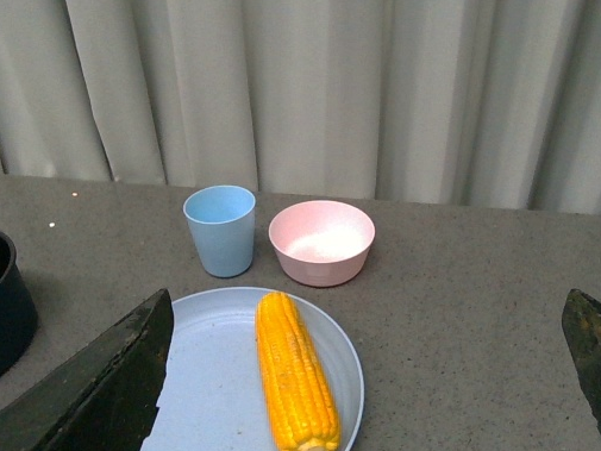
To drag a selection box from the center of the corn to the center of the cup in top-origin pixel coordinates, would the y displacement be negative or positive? negative
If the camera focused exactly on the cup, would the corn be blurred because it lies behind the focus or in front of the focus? in front of the focus
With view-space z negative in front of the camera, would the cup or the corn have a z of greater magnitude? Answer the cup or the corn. the cup
